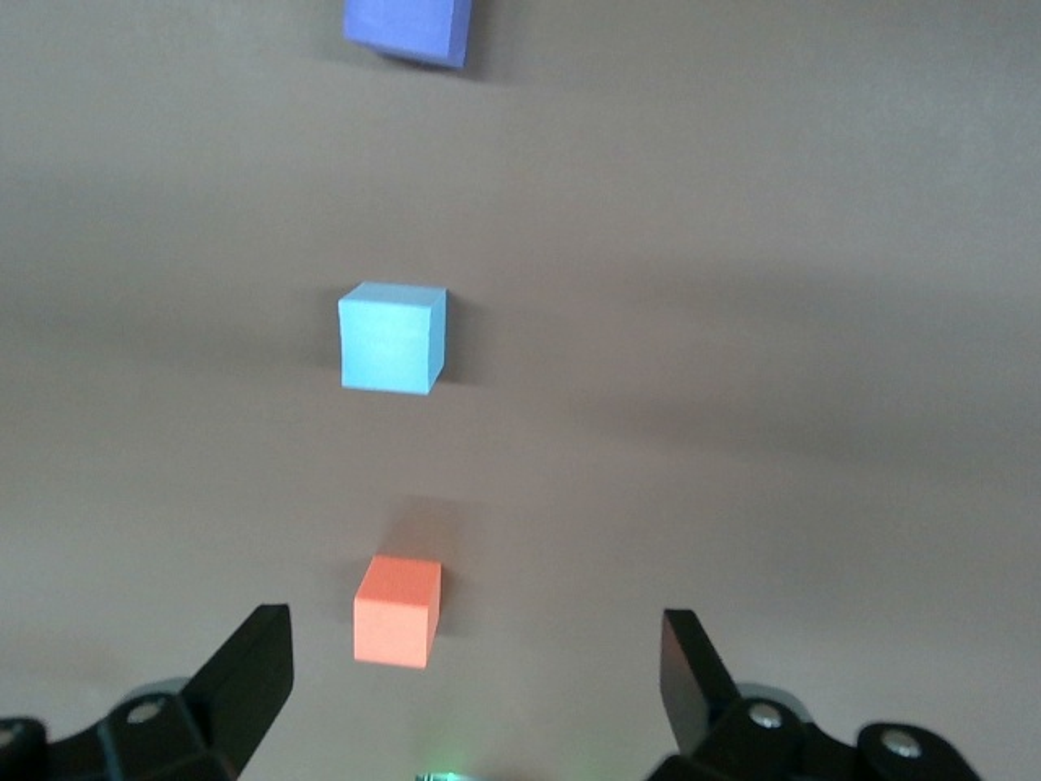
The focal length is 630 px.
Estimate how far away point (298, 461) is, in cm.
52.1
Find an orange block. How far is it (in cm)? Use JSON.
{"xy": [399, 610], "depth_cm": 50.1}
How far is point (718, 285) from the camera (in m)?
0.449
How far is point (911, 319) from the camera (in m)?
0.451
